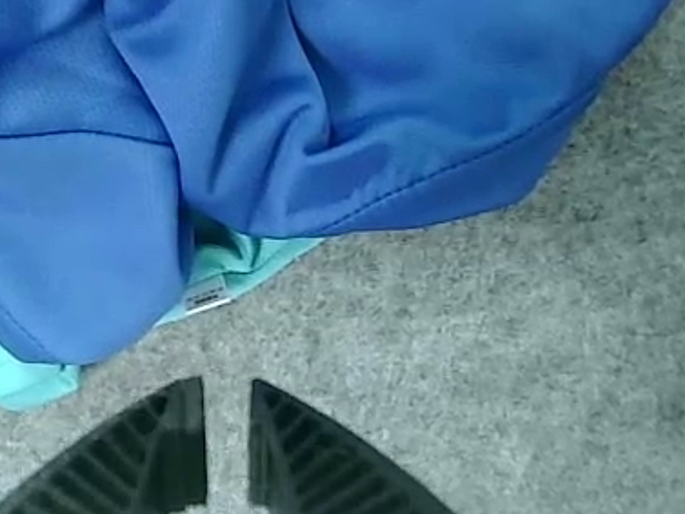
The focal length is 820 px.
The surface at (284, 129) from the surface at (157, 471), distance? About 0.12 meters.
Identify whichever of the surface at (284, 129) and the surface at (157, 471) lies farther from the camera. The surface at (284, 129).
Judging from the image, how far is the surface at (665, 144) from the surface at (529, 489)? About 0.11 meters.
Can you tell me whether the surface at (665, 144) or the surface at (169, 211) is closer to the camera? The surface at (169, 211).
Which is nearer to us in this shot, the surface at (117, 507) or the surface at (529, 489)? The surface at (117, 507).
